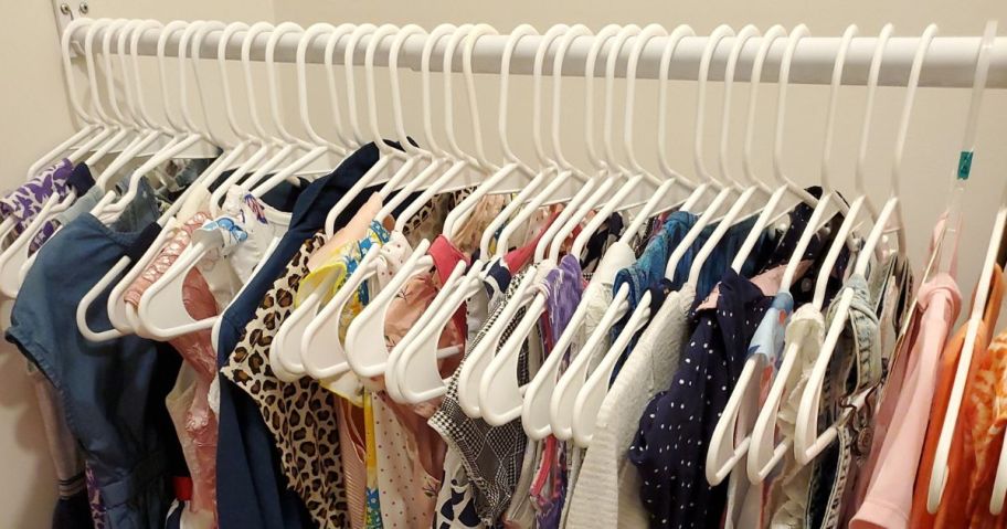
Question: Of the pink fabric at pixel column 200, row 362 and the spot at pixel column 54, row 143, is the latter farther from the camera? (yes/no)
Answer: yes

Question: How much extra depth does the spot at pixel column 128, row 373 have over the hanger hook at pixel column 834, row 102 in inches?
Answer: about 6.9 inches

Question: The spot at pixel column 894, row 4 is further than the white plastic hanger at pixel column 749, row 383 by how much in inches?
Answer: about 12.8 inches

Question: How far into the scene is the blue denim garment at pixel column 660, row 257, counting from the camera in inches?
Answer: about 24.5 inches

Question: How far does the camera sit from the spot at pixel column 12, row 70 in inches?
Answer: about 33.0 inches

